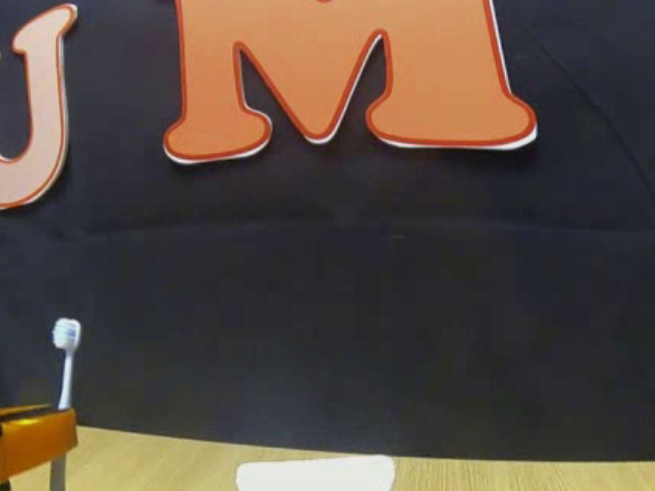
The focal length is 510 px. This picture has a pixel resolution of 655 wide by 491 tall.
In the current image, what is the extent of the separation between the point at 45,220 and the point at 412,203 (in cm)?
43.5

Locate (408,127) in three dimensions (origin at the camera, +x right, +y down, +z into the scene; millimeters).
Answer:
(69, -120, 419)

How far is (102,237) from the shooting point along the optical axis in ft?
1.75

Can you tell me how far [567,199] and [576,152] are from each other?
49 mm

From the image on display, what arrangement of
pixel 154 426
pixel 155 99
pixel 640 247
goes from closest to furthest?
pixel 640 247 < pixel 155 99 < pixel 154 426

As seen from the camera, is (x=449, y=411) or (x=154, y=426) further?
(x=154, y=426)

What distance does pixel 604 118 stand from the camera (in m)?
0.38

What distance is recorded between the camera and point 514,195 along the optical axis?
41.5cm

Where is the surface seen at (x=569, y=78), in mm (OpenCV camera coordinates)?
(205, -181, 375)

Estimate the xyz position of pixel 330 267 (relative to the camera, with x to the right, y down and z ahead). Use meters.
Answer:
(0.003, 0.023, 0.477)

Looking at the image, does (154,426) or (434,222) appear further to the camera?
(154,426)

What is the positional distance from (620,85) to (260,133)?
330 mm

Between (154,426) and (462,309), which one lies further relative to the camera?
(154,426)

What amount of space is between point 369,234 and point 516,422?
0.913ft

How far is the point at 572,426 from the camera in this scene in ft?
1.52

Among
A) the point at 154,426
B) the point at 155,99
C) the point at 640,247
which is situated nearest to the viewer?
the point at 640,247

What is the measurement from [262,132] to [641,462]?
0.59m

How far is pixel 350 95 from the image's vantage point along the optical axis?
42.4cm

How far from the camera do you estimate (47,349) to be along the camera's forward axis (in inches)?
24.63

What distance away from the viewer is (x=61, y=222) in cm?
54.5

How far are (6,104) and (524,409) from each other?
753mm

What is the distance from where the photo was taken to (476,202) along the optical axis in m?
0.42

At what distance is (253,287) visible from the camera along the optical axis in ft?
1.65
